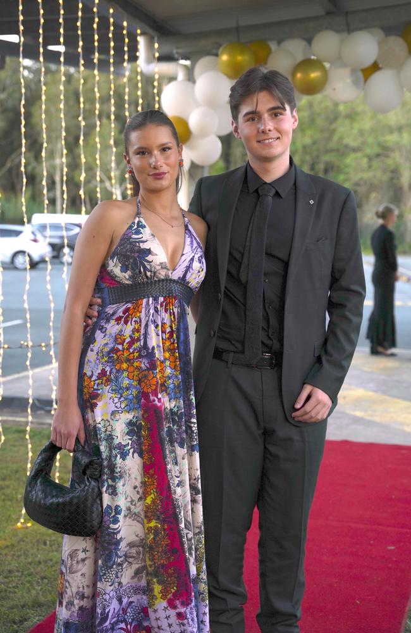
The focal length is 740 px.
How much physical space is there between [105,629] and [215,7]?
4.46m

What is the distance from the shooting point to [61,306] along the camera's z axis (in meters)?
13.8

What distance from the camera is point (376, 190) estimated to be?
40.6 m

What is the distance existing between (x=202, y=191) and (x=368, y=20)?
355cm

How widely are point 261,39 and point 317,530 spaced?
12.1 ft

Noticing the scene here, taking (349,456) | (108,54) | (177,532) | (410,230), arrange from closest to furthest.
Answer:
(177,532) < (349,456) < (108,54) < (410,230)

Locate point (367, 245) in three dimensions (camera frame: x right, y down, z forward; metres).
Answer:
(7.03, -3.10, 32.44)

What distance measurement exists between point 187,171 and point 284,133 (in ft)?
12.2

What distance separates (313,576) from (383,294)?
19.2 feet

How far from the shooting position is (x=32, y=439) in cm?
521

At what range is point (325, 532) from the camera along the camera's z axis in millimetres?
3650

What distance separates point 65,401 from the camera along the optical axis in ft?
7.04

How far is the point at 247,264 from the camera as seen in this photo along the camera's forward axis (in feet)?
7.30

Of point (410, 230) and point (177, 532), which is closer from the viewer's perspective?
point (177, 532)

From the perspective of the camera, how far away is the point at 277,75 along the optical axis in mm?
2211

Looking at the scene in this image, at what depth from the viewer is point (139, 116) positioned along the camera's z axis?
2225 mm

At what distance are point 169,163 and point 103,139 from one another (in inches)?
1489

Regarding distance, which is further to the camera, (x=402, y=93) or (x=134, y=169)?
(x=402, y=93)

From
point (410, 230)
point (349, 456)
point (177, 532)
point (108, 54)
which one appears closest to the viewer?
point (177, 532)

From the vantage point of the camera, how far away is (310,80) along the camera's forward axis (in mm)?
5488

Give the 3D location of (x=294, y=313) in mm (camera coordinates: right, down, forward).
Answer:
(267, -10, 2221)

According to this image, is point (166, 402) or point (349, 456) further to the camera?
point (349, 456)

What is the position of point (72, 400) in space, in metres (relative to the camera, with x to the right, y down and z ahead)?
(-0.38, 0.24, 2.14)
